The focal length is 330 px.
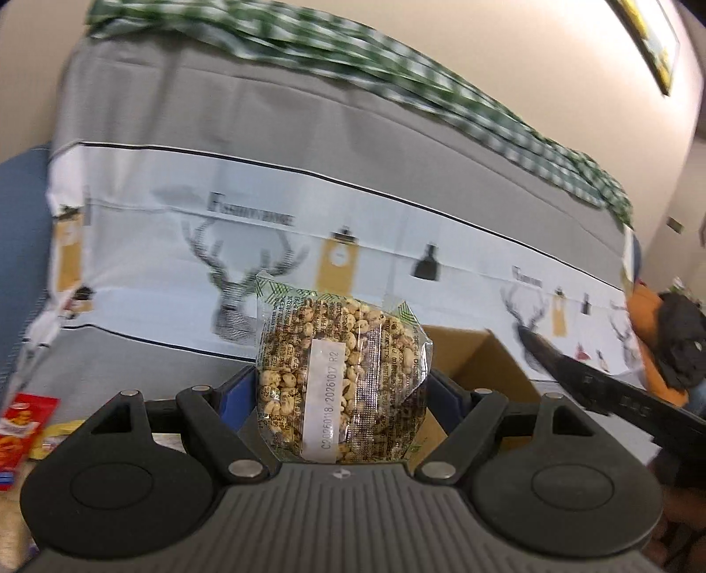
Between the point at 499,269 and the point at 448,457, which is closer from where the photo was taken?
the point at 448,457

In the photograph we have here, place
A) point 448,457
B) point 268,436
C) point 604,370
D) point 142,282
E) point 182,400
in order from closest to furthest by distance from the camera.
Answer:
point 448,457 → point 182,400 → point 268,436 → point 142,282 → point 604,370

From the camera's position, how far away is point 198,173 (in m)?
0.424

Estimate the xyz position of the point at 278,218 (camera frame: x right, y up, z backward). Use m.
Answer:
(-0.099, 0.116, -0.481)

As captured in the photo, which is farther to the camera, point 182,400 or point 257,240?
point 257,240

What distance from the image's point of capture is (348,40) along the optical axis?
41.8cm

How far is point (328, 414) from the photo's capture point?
0.121 meters

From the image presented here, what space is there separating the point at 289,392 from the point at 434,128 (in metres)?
0.548

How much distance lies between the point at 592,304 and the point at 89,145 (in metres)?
1.281

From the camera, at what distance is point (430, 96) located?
48.8 cm

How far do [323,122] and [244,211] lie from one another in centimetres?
18.4

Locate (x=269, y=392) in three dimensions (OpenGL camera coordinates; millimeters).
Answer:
(-29, -38, -123)

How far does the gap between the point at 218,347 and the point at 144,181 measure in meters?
0.268

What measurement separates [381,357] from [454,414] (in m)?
0.041

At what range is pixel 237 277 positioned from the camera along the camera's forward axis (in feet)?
1.587

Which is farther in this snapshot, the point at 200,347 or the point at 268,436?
the point at 200,347

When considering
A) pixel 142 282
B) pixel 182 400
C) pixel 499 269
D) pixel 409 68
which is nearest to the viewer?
pixel 182 400

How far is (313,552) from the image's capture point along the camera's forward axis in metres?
0.040

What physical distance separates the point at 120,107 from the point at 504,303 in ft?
2.635

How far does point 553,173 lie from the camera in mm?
655

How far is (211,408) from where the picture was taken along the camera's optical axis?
0.083 meters

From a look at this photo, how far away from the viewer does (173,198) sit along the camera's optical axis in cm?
42.2

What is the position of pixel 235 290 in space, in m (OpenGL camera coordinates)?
(-0.164, 0.007, -0.480)
